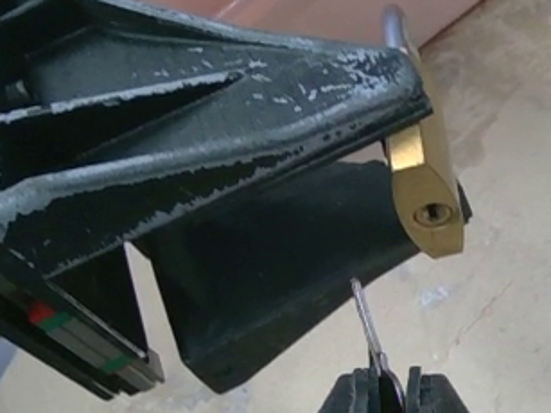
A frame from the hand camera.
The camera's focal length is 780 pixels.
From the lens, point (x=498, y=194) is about 16 in away.
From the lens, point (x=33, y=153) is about 6 in away.
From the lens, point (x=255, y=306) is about 7 in away.
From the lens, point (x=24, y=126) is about 6 in away.
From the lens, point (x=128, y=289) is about 7 in away.
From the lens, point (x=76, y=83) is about 7 in away.
